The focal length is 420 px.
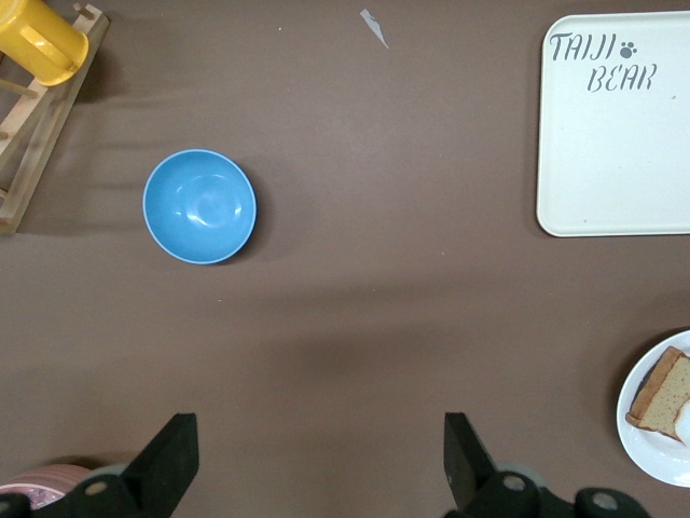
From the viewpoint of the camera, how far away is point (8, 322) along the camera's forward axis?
0.570 m

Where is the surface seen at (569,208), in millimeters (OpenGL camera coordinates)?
(285, 71, -534)

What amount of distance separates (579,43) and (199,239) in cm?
53.1

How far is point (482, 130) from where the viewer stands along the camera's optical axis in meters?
0.525

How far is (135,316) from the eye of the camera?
1.855 feet

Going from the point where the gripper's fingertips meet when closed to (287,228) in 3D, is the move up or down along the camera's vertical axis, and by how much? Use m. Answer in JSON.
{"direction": "up", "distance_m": 0.109}

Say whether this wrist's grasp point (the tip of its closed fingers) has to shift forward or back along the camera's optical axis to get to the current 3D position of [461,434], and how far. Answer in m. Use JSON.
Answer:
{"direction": "back", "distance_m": 0.034}

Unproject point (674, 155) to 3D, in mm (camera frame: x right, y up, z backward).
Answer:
(412, 136, -524)

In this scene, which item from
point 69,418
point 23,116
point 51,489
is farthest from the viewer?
point 69,418

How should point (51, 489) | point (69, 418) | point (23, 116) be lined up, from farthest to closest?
point (69, 418), point (51, 489), point (23, 116)

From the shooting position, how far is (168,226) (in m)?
0.520

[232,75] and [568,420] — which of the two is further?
[568,420]

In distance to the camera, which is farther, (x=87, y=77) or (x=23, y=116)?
(x=87, y=77)

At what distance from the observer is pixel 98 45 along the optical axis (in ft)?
1.691

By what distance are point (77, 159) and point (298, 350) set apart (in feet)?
1.252

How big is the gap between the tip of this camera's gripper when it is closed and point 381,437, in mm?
459

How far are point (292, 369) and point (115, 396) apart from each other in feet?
0.833

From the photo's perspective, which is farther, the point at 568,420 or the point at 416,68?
the point at 568,420

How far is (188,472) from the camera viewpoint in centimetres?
14.2

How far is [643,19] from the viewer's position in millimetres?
502

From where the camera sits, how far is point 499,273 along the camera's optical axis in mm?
549

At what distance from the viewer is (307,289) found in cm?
55.6

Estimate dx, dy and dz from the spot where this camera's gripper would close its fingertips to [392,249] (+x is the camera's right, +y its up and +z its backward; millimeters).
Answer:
(68, 81, -383)

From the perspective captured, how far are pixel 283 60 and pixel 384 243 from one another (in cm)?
26.1

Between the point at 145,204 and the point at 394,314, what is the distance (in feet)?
1.112

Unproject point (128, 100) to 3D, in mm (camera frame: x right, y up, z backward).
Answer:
(-279, 207, -527)

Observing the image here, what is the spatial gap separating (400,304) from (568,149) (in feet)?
0.955
